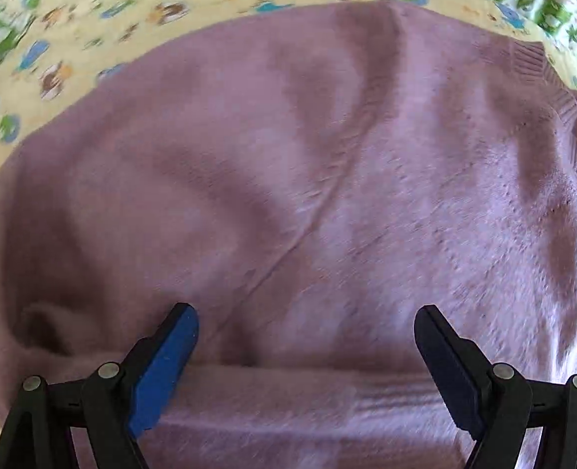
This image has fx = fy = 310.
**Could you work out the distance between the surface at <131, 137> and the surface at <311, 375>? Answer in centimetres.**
13.6 centimetres

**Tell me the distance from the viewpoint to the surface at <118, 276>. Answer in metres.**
0.119 metres

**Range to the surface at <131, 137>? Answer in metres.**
0.132 metres

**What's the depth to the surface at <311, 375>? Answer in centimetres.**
11.2 centimetres

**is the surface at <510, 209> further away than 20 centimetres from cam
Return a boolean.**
False

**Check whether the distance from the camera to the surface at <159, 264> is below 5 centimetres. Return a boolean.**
False

